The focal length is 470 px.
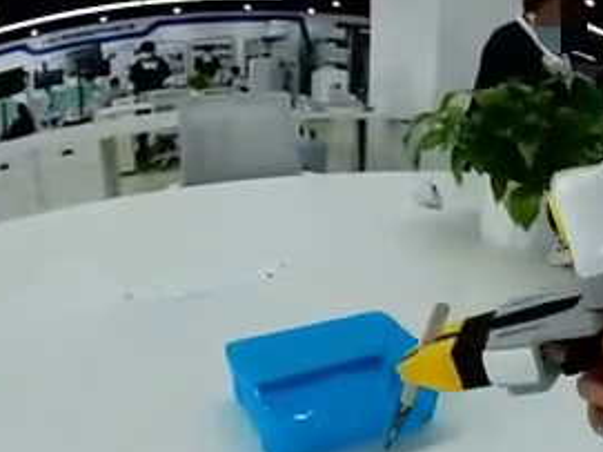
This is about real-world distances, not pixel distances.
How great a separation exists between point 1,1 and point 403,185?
4.701 metres

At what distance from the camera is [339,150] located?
11.811ft

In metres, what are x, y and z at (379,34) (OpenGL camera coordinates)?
(0.531, 1.348, -3.053)

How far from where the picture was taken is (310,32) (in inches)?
197.92

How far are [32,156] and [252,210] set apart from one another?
1.809 metres

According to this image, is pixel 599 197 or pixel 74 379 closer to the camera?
pixel 599 197

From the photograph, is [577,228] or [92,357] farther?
[92,357]

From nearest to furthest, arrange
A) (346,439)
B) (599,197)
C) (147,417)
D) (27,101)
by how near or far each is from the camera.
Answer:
(599,197), (346,439), (147,417), (27,101)

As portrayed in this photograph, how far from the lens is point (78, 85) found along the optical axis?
4.023 metres

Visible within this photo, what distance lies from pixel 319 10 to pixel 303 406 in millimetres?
5249

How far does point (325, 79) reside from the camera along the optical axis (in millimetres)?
3057

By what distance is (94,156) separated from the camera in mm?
2275

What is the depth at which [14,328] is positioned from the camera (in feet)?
1.742

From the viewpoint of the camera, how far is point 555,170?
2.139 ft

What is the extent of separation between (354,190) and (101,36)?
471.6 centimetres

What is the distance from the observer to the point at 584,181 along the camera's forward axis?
0.193 meters

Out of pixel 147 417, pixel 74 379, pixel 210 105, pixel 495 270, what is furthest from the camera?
pixel 210 105

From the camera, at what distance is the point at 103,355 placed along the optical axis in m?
0.474

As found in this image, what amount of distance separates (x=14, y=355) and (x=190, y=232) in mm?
406

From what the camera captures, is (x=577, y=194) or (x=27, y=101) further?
(x=27, y=101)

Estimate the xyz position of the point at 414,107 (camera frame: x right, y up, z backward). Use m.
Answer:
(0.694, 0.756, -2.823)

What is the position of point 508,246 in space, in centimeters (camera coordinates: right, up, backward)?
(36.7, -2.1, -78.5)

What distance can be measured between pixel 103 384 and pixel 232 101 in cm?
138.9
